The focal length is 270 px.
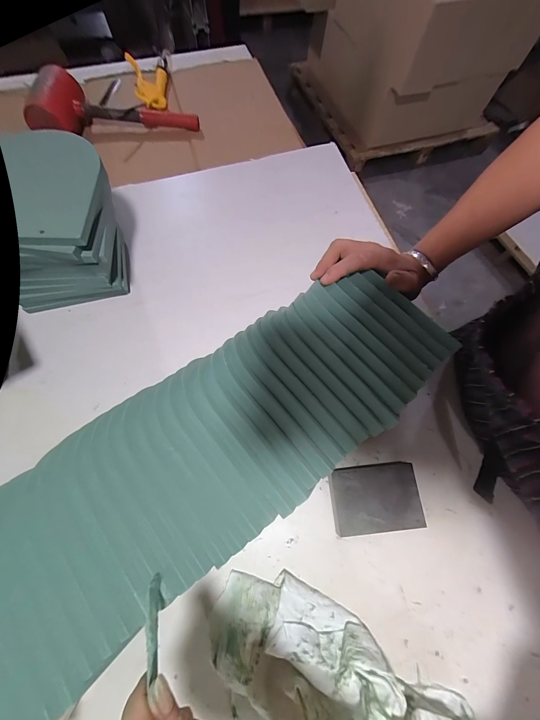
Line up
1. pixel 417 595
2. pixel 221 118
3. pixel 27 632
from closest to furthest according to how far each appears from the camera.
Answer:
pixel 27 632, pixel 417 595, pixel 221 118

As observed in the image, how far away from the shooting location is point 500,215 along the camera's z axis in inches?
12.25

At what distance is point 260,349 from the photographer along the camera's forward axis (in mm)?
276

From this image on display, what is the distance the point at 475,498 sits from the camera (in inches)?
13.34

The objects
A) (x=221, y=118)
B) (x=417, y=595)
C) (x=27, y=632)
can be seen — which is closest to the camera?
(x=27, y=632)

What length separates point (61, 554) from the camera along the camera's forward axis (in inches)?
8.24

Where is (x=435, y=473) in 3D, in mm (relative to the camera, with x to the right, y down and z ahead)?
(213, 146, 352)

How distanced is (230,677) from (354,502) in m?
0.20

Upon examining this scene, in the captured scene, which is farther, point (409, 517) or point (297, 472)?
point (409, 517)

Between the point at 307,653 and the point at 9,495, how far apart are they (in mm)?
319

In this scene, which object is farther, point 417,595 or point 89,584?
point 417,595

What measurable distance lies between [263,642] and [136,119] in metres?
0.88

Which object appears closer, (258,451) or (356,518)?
(258,451)

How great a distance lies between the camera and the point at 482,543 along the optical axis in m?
0.33

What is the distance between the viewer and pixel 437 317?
1.65 m

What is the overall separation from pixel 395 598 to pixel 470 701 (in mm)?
103

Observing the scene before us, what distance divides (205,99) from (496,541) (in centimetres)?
119.4

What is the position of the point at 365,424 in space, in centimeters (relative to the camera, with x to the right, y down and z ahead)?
(8.7, 5.9, 25.0)

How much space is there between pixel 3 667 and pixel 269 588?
0.21 m

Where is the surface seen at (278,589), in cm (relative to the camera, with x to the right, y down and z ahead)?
(0.9, 24.9, 29.7)

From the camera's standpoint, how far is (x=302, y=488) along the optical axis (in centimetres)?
22.9

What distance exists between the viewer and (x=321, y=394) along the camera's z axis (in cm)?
26.2

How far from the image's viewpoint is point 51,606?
0.20m
